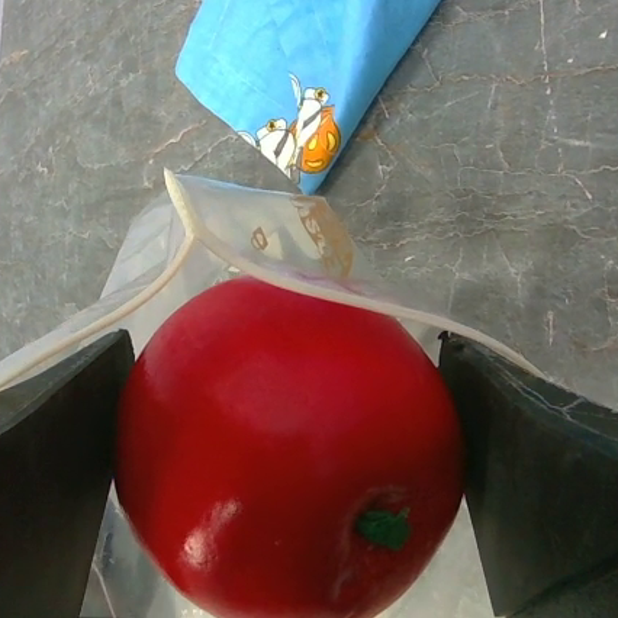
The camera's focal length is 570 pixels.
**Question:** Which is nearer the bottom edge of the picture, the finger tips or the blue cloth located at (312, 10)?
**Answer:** the finger tips

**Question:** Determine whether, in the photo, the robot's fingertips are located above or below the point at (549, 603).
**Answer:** above

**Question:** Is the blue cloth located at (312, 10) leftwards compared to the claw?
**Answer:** nope

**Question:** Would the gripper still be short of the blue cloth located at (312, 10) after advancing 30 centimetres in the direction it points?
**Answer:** nope

